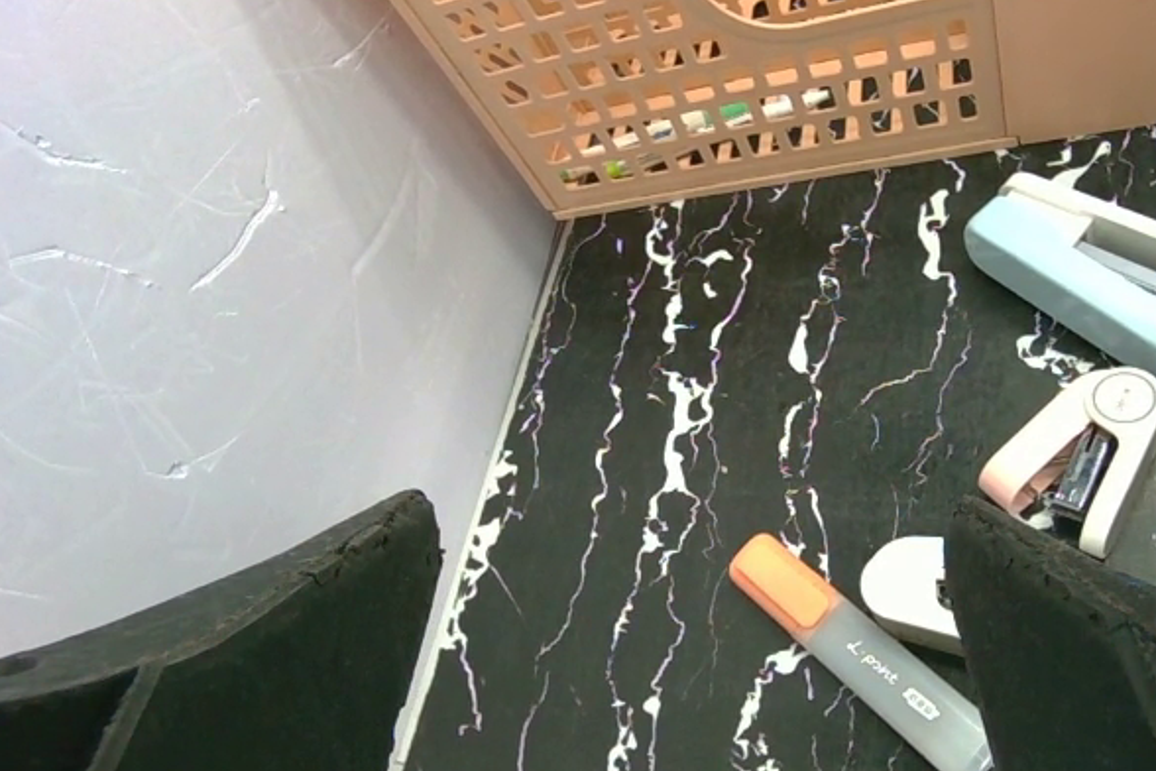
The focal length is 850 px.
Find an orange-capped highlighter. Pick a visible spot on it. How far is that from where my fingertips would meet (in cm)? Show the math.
Where the fingertips would meet: pixel (688, 505), depth ≈ 14.9 cm
Orange-capped highlighter: pixel (860, 657), depth ≈ 29.8 cm
Ahead = object depth - fingertip depth = 29.8 - 14.9 = 14.9 cm
Right of the fingertips ≈ 5.8 cm
Down from the fingertips ≈ 7.1 cm
Distance = √(ahead² + right² + down²) = √(14.9² + 5.8² + 7.1²) = 17.5 cm
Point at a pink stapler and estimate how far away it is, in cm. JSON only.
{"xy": [1074, 459], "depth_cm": 29.8}
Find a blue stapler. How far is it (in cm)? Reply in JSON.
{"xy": [1101, 278], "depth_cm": 31.9}
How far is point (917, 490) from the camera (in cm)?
33.5
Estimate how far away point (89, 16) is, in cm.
28.2
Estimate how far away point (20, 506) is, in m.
0.26
